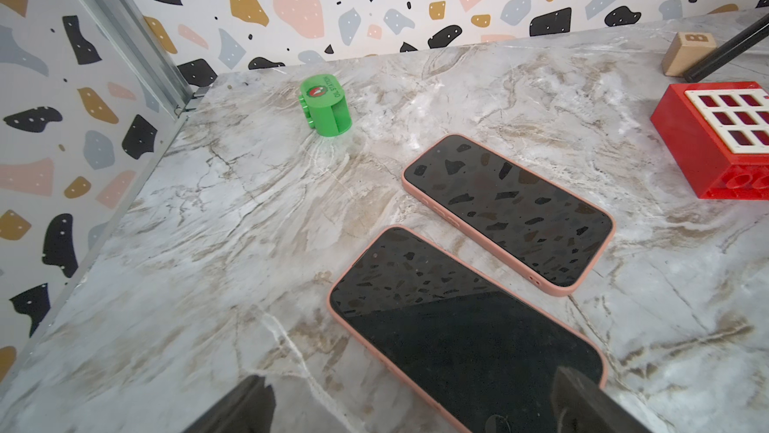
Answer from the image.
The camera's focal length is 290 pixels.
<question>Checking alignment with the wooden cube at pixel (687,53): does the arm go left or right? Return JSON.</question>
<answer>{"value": "right"}</answer>
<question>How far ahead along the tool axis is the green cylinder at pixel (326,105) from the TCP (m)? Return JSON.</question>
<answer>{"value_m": 0.228}</answer>
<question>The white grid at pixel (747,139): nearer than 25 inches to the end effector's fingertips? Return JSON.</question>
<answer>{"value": true}</answer>
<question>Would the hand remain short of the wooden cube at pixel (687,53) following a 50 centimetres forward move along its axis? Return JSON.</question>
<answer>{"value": false}</answer>
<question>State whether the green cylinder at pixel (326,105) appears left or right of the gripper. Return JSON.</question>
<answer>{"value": "left"}</answer>
